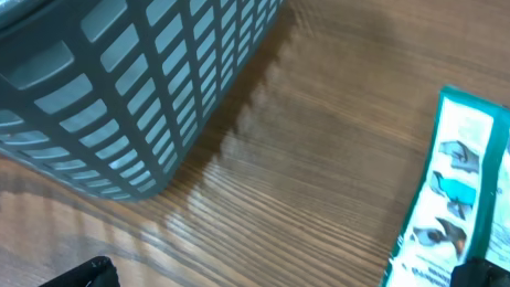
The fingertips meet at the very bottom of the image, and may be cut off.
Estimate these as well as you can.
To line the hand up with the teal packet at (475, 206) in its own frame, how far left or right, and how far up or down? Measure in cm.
Move the gripper 18.5 cm to the right and 13.8 cm down.

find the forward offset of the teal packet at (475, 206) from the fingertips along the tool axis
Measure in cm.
It's 22.6 cm.

